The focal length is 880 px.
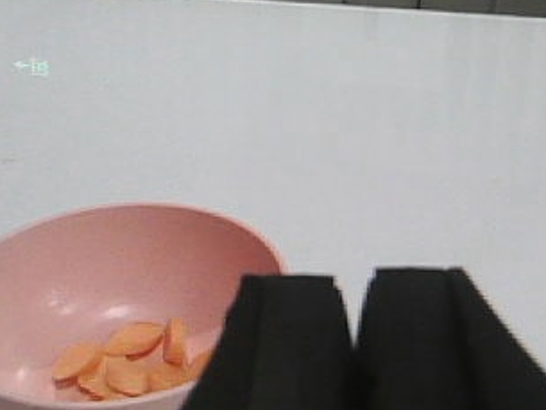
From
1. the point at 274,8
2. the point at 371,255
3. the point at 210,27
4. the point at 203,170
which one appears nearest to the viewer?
the point at 371,255

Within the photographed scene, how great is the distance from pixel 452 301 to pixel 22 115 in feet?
1.916

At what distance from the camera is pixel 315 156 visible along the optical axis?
59.9 centimetres

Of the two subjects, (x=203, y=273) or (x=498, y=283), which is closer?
(x=203, y=273)

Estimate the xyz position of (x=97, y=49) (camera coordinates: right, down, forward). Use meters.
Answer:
(-0.153, -0.136, 0.772)

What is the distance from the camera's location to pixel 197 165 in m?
0.584

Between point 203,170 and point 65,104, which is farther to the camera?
point 65,104

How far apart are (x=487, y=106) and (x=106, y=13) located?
396mm

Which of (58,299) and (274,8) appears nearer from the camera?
(58,299)

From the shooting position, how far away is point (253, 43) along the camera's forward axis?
0.793 m

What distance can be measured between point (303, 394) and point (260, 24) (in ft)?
2.552

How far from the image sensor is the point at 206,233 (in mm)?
419

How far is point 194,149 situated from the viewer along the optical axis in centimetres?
60.5

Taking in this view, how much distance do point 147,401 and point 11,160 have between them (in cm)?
32.3

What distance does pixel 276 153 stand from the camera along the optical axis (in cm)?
60.1

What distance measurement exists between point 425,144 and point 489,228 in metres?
0.114

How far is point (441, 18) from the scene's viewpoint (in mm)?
868

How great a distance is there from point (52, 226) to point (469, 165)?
0.292 m

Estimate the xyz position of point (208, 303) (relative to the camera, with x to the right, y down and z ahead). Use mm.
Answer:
(-29, 45, 419)

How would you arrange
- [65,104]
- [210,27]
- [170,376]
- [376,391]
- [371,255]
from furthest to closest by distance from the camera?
[210,27], [65,104], [371,255], [170,376], [376,391]

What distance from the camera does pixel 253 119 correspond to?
2.131 feet

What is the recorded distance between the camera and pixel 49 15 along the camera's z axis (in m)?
0.854

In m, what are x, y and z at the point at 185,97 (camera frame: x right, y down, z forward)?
(-0.068, -0.083, 0.684)
